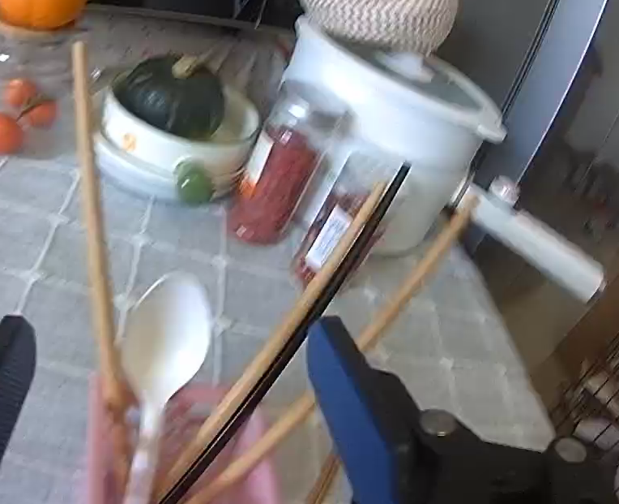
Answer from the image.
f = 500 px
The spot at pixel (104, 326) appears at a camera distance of 16.7 centimetres.
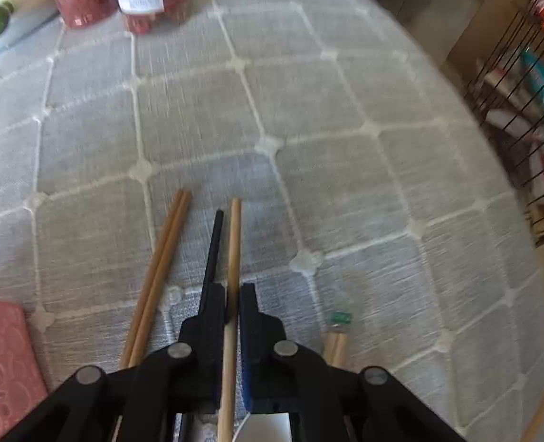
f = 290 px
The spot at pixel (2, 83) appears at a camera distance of 15.0 centimetres.
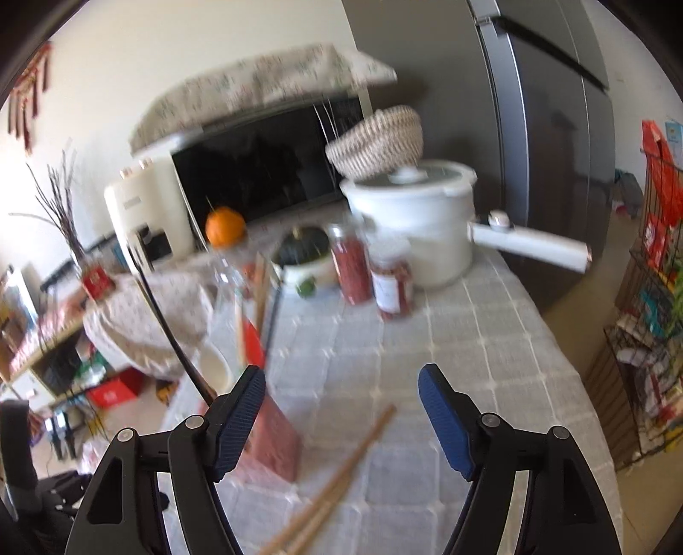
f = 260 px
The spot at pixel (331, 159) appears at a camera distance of 40.6 centimetres.
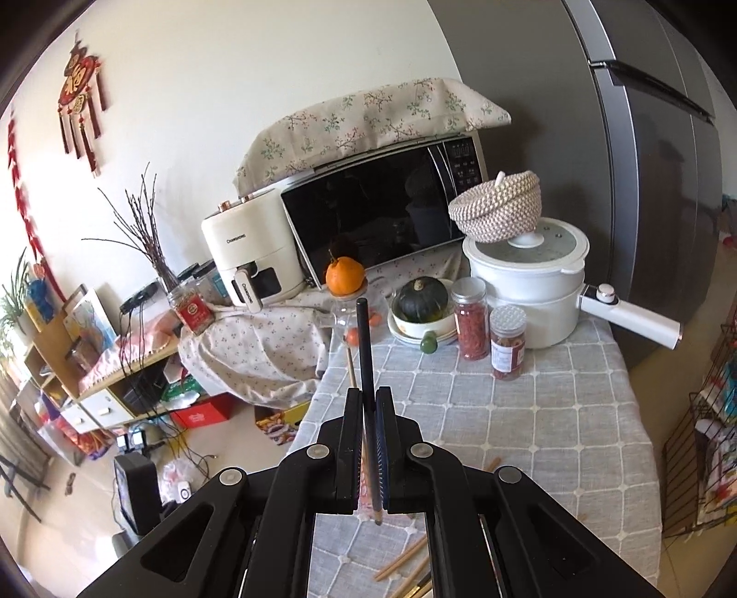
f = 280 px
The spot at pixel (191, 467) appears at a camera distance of 80.1 centimetres.
